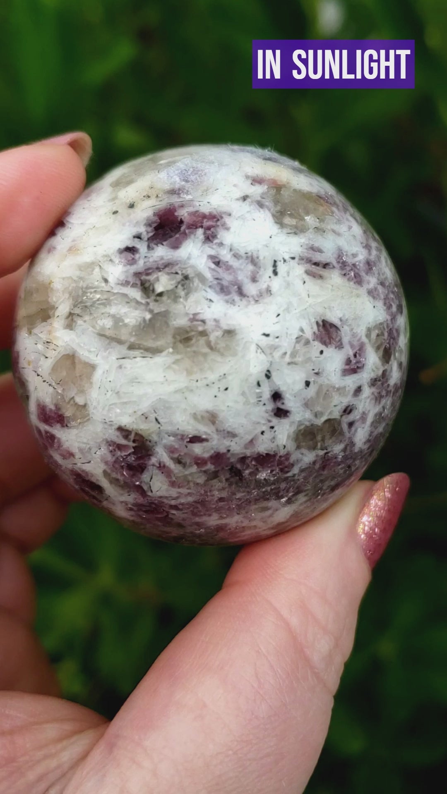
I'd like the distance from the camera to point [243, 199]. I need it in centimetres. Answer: 13.9 centimetres
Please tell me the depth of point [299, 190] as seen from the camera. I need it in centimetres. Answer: 14.4 centimetres
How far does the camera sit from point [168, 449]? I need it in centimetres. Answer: 13.5 centimetres
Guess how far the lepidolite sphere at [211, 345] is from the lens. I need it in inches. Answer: 5.2 inches
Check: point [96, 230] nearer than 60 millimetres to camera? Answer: no
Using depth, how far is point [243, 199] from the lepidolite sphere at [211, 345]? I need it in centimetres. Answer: 2.3 centimetres
